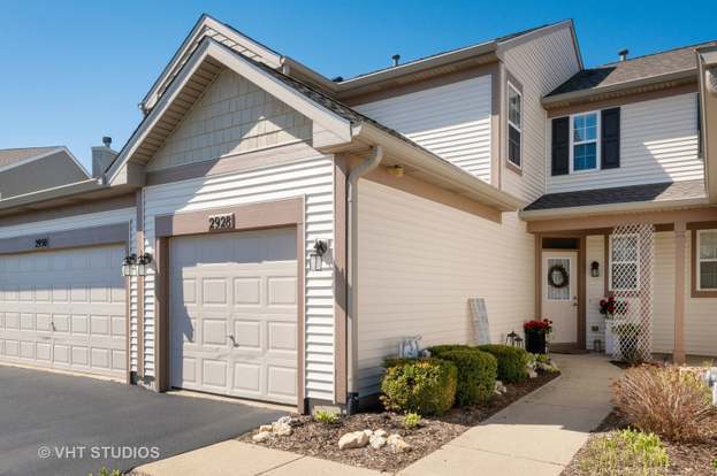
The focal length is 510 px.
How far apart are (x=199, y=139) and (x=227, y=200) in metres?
1.17

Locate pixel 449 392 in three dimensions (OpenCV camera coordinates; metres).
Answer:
(1.08, 1.85, 6.12)

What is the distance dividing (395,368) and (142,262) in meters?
4.54

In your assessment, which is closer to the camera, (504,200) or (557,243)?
(504,200)

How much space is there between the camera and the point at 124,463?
478cm

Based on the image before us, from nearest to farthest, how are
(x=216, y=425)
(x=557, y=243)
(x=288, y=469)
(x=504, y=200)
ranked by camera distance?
(x=288, y=469) < (x=216, y=425) < (x=504, y=200) < (x=557, y=243)

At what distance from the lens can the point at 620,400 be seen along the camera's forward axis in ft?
19.1

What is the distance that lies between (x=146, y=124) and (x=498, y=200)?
19.8ft

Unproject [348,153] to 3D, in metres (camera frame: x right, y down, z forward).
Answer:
(-0.12, -1.01, 6.16)

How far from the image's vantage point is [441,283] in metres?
8.01

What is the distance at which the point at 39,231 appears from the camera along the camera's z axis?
10.3 meters

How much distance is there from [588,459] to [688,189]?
786cm

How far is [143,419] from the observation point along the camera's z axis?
20.7ft

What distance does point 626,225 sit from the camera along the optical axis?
10797 mm

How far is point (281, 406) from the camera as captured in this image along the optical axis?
666 cm

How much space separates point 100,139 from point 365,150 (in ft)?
62.6

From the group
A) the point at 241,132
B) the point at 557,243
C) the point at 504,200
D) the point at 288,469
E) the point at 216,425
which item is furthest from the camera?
the point at 557,243

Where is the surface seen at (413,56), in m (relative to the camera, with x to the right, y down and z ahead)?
(1.25, -4.11, 11.65)

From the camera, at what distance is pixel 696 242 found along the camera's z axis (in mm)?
11469

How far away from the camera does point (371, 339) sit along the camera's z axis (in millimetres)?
6301

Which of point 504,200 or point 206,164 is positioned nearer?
point 206,164

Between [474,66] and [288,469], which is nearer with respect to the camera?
[288,469]

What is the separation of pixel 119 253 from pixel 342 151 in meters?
5.11
